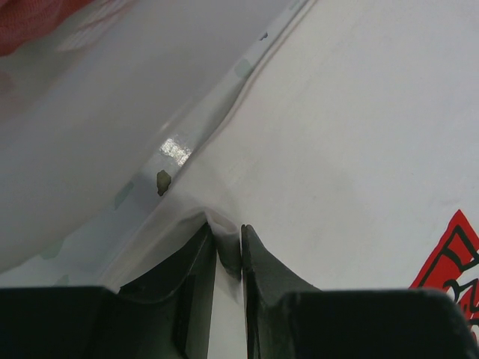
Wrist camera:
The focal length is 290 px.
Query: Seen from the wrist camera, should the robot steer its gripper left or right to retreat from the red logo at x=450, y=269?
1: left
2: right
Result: 1
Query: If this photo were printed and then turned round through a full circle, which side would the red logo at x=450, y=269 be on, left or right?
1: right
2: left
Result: 1
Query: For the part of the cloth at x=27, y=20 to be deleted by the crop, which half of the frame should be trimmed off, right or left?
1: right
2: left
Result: 2
